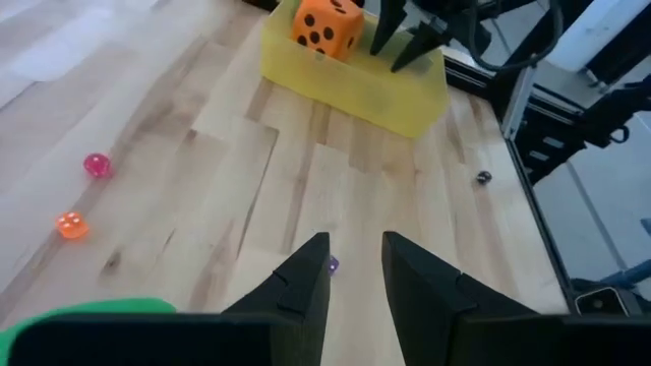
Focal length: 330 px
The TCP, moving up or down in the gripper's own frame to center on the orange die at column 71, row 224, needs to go 5.0 cm down.
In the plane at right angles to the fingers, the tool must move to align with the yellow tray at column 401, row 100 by 8.1 cm to the right and 1.6 cm up.
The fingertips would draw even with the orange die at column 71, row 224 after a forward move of 11.3 cm.
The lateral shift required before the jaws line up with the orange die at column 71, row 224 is 19.5 cm to the left.
